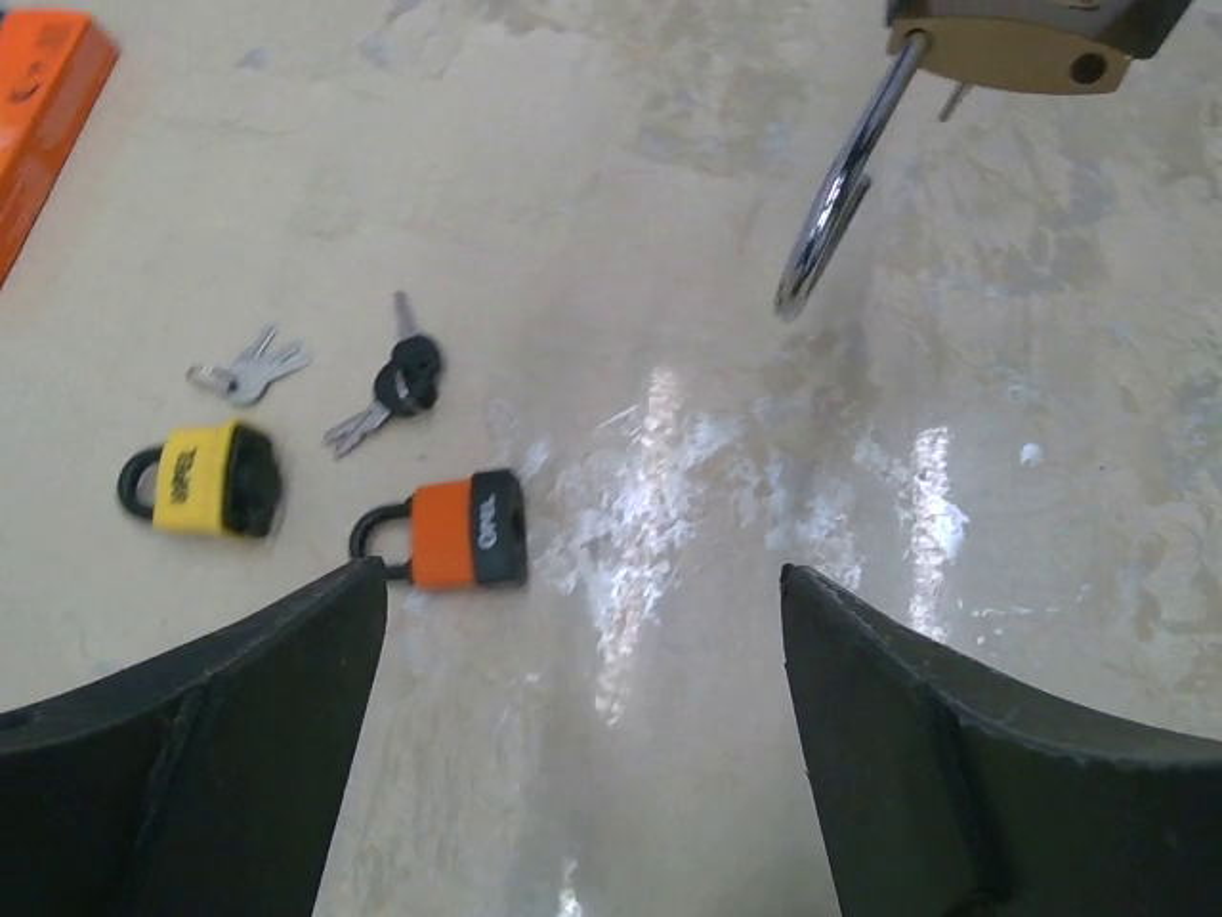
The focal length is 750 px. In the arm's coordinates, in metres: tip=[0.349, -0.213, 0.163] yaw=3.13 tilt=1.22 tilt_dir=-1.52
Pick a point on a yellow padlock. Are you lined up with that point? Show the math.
Yellow padlock: at (218, 472)
Where the gripper would land if lowered straight down: (653, 670)
Offset right in the picture ≈ -0.170 m
Offset up in the picture ≈ 0.074 m
Picture right, in the arm's axes = (cos(yaw), sin(yaw)) = (cos(3.13), sin(3.13)) = (-1.000, 0.012)
Picture up, in the arm's axes = (-sin(yaw), cos(yaw)) = (-0.012, -1.000)
Move = offset right × picture right + offset up × picture up = -0.170 × (-1.000, 0.012) + 0.074 × (-0.012, -1.000) = (0.169, -0.076) m
Goal = tip + move = (0.349, -0.213) + (0.169, -0.076) = (0.518, -0.289) m
Distance to move = √(0.169² + (-0.076)²) = 0.185 m
Lined up (within 0.02 m)? 0.185 ≥ 0.02, so no
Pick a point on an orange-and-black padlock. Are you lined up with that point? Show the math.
Orange-and-black padlock: at (468, 524)
Where the gripper would land if lowered straight down: (653, 670)
Offset right in the picture ≈ -0.068 m
Offset up in the picture ≈ 0.052 m
Picture right, in the arm's axes = (cos(yaw), sin(yaw)) = (cos(3.13), sin(3.13)) = (-1.000, 0.012)
Picture up, in the arm's axes = (-sin(yaw), cos(yaw)) = (-0.012, -1.000)
Move = offset right × picture right + offset up × picture up = -0.068 × (-1.000, 0.012) + 0.052 × (-0.012, -1.000) = (0.067, -0.053) m
Goal = tip + move = (0.349, -0.213) + (0.067, -0.053) = (0.416, -0.266) m
Distance to move = √(0.067² + (-0.053)²) = 0.085 m
Lined up (within 0.02 m)? 0.085 ≥ 0.02, so no
